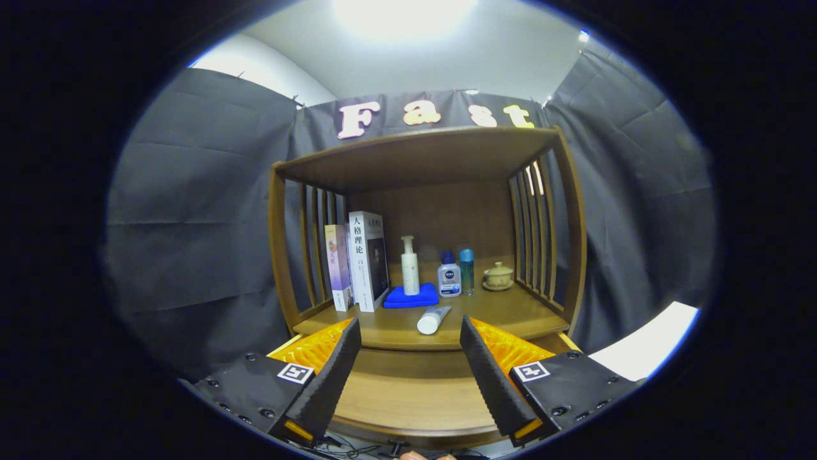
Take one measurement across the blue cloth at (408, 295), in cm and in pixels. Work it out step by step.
True size ≈ 12.7 cm
Edges: (386, 298), (437, 293)
Size in pixels = √((437 − 386)² + (298 − 293)²) = 51 px
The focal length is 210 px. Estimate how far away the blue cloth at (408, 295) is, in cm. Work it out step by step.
Distance = focal length × true size / size in pixels = 210 × 12.7 / 51 = 52.3 cm
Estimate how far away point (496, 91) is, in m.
1.47
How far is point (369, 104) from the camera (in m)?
1.25
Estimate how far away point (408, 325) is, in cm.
38.0
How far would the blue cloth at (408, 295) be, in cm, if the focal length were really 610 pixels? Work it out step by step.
Distance = focal length × true size / size in pixels = 610 × 12.7 / 51 = 151.9 cm
